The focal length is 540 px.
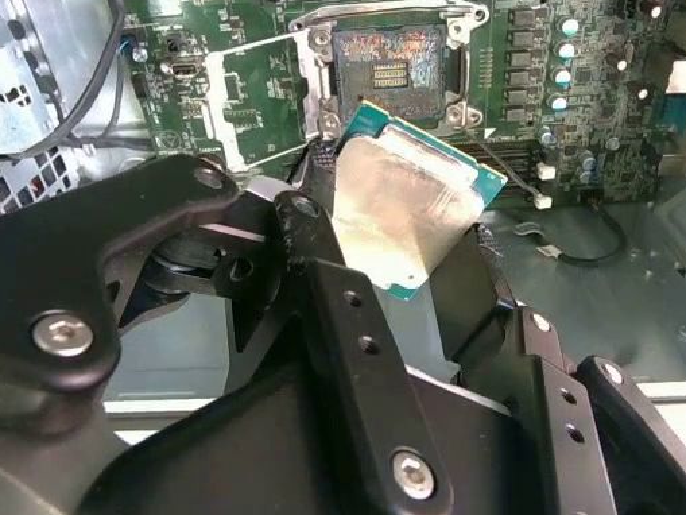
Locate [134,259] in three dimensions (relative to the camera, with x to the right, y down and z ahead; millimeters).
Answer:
(-33, 0, 86)

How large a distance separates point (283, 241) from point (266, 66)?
216 millimetres

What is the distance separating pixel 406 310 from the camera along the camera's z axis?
27.4 cm

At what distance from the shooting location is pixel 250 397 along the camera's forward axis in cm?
7.1

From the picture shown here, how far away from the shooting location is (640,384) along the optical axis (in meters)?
0.213

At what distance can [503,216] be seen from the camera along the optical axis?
33.6cm

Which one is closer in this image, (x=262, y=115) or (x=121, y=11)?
(x=121, y=11)

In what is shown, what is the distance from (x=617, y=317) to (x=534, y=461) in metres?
0.209

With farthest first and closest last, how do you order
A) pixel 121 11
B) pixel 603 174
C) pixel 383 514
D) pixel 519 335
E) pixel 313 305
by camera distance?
pixel 603 174 → pixel 121 11 → pixel 519 335 → pixel 313 305 → pixel 383 514

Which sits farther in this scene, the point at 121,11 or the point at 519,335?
the point at 121,11

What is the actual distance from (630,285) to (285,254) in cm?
23.7

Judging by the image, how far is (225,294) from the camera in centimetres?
10.7

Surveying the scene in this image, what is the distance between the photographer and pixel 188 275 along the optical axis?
10.2cm

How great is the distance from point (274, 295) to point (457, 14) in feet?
0.718

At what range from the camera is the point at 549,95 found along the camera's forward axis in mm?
290

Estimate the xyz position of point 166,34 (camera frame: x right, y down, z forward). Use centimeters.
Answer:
(-9.3, -11.8, 28.2)

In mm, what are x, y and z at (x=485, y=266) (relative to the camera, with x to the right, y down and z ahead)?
(36, 2, 135)

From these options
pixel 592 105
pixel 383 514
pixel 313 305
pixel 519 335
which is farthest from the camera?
pixel 592 105

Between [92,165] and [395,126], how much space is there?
0.282 meters

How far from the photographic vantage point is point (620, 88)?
286mm

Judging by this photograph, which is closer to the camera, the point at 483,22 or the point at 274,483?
the point at 274,483

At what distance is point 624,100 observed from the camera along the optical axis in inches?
11.41

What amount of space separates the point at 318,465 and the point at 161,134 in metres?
0.289
